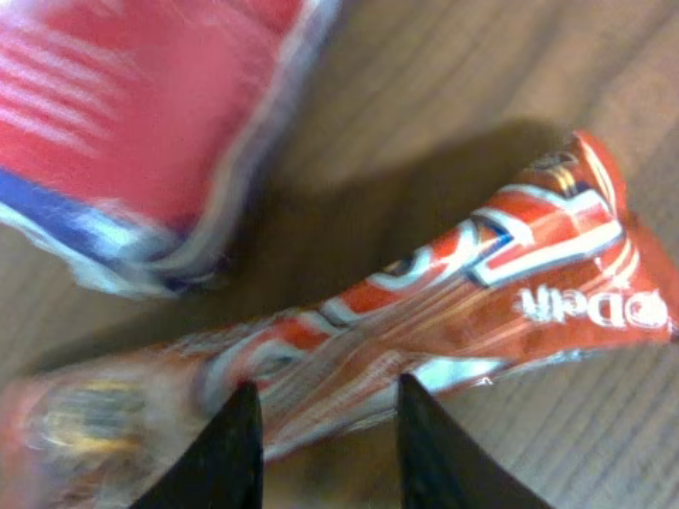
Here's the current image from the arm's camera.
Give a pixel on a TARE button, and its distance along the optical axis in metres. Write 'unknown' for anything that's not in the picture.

unknown

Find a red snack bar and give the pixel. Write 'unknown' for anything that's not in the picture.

(461, 306)

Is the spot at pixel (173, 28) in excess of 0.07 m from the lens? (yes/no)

yes

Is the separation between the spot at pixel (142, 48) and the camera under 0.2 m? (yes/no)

yes

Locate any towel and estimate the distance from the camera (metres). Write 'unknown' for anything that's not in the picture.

unknown

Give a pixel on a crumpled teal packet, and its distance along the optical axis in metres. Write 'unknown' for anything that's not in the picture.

unknown

